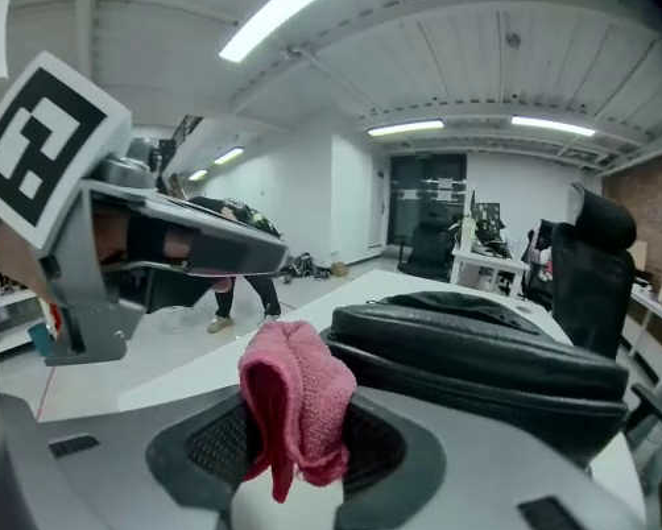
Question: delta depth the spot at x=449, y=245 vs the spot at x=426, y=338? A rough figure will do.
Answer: 94 inches

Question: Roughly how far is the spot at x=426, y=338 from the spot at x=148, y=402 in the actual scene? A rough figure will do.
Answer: 11 inches

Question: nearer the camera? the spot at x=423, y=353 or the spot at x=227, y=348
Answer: The spot at x=423, y=353

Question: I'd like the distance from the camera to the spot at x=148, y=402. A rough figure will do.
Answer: 5 inches

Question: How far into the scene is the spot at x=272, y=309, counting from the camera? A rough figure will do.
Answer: 74 inches

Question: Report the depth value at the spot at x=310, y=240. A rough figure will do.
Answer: 142 inches

